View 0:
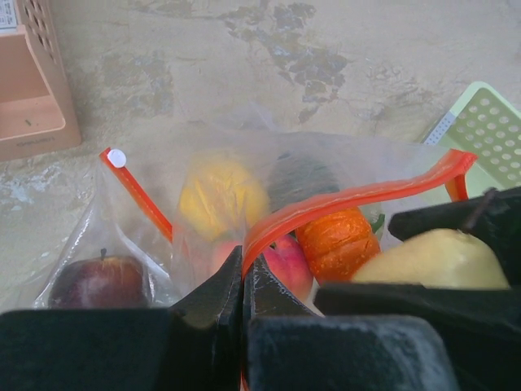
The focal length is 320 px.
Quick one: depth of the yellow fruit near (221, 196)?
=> 28cm
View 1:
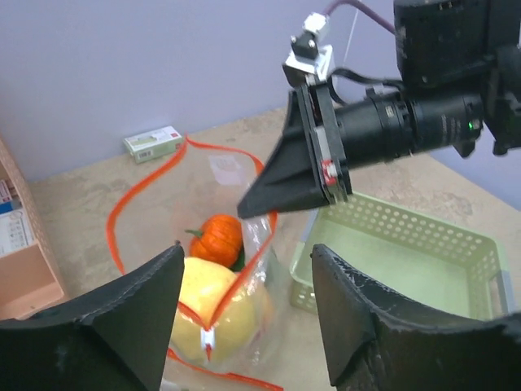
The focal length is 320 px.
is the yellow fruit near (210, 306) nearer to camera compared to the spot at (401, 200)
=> yes
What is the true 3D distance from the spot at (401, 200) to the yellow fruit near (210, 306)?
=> 54cm
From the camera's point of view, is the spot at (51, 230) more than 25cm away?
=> yes
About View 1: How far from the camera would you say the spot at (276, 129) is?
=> 82cm
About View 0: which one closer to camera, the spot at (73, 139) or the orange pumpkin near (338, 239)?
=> the orange pumpkin near (338, 239)
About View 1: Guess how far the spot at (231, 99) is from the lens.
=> 79cm
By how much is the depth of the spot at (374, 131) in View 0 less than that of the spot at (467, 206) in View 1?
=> 28cm
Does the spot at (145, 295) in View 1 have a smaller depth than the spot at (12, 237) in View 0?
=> yes
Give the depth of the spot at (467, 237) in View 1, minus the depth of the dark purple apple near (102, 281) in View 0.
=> 27cm
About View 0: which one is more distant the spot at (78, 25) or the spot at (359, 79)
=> the spot at (359, 79)
